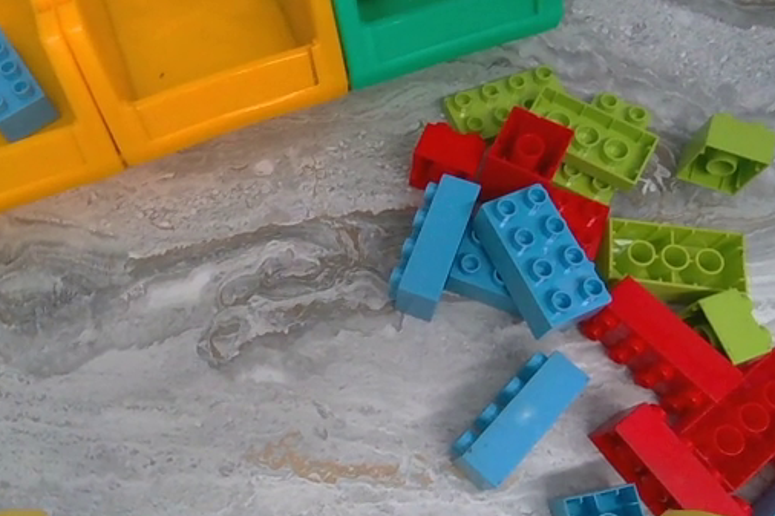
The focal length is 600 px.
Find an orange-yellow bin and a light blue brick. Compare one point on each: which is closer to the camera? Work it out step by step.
Orange-yellow bin: pixel (198, 43), depth ≈ 35.2 cm
Light blue brick: pixel (535, 398), depth ≈ 25.6 cm
Compare the depths: 25.6 < 35.2
Answer: light blue brick
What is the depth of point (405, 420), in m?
0.286
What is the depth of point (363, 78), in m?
0.306
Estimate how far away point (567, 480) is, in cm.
27.6
